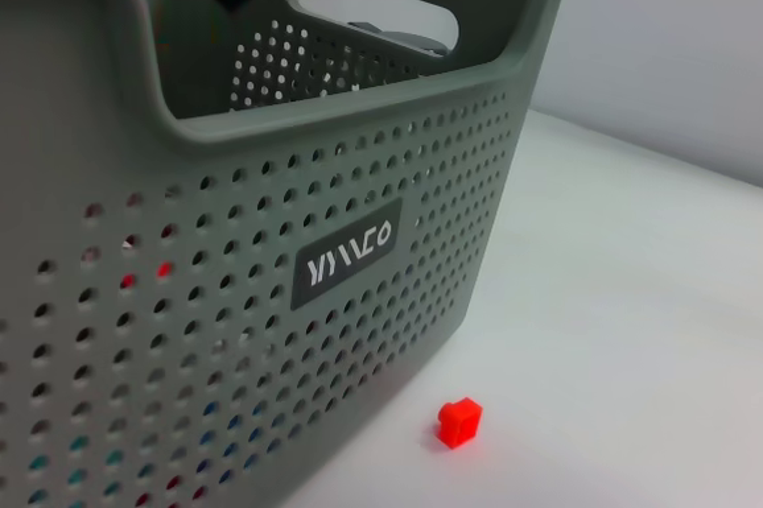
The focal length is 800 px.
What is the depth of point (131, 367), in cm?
19.5
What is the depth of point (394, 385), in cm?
35.2
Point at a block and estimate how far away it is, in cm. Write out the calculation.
Position in the image: (460, 421)
Edge pixels: (460, 400), (460, 446)
Apparent size = 446 - 400 = 46 px
Actual size ≈ 1.9 cm
Depth = focal length · actual size / apparent size = 800 · 1.9 / 46 = 33.0 cm
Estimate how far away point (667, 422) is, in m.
0.391
